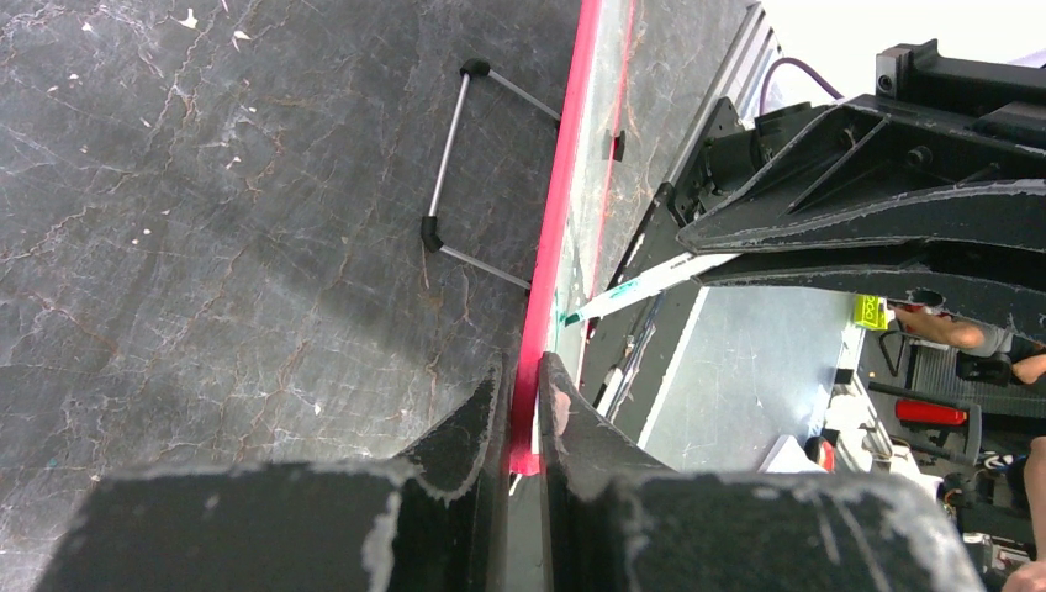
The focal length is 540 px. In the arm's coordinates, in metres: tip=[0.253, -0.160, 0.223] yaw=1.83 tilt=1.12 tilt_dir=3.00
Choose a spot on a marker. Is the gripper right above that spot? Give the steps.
Marker: at (685, 265)
Spot straight below the gripper: (297, 355)
Offset right in the picture ≈ 0.081 m
Offset up in the picture ≈ 0.035 m
Picture right, in the arm's axes = (cos(yaw), sin(yaw)) = (cos(1.83), sin(1.83)) = (-0.256, 0.967)
Picture up, in the arm's axes = (-sin(yaw), cos(yaw)) = (-0.967, -0.256)
Move = offset right × picture right + offset up × picture up = 0.081 × (-0.256, 0.967) + 0.035 × (-0.967, -0.256) = (-0.055, 0.069) m
New position = tip + move = (0.253, -0.160) + (-0.055, 0.069) = (0.198, -0.091) m
Distance to move = √((-0.055)² + 0.069²) = 0.088 m
Lined up (within 0.02 m)? 0.088 ≥ 0.02, so no
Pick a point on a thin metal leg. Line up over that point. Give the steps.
Thin metal leg: at (498, 79)
Spot straight below the gripper: (297, 355)
Offset right in the picture ≈ 0.146 m
Offset up in the picture ≈ 0.218 m
Picture right, in the arm's axes = (cos(yaw), sin(yaw)) = (cos(1.83), sin(1.83)) = (-0.256, 0.967)
Picture up, in the arm's axes = (-sin(yaw), cos(yaw)) = (-0.967, -0.256)
Move = offset right × picture right + offset up × picture up = 0.146 × (-0.256, 0.967) + 0.218 × (-0.967, -0.256) = (-0.248, 0.085) m
New position = tip + move = (0.253, -0.160) + (-0.248, 0.085) = (0.005, -0.075) m
Distance to move = √((-0.248)² + 0.085²) = 0.262 m
Already lined up (within 0.02 m)? 0.262 ≥ 0.02, so no
